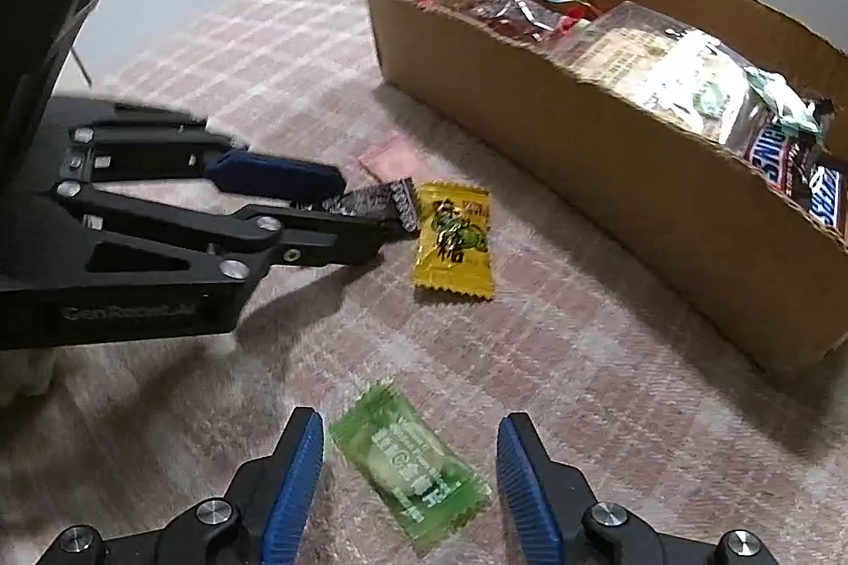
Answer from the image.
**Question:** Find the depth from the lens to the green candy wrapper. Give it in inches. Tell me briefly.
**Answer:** About 4.9 inches from the camera.

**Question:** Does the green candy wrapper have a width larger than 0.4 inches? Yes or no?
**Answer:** yes

